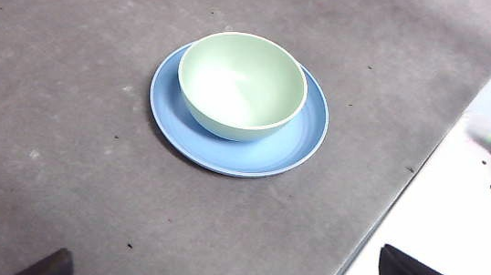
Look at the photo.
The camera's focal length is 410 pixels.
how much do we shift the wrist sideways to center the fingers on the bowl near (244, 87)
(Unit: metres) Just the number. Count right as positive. +0.018
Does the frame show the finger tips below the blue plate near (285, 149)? Yes.
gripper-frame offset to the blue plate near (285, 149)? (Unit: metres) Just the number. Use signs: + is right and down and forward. [+0.062, +0.078, +0.322]
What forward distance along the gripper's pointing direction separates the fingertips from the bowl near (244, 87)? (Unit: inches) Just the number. 15.0
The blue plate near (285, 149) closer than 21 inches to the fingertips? Yes.
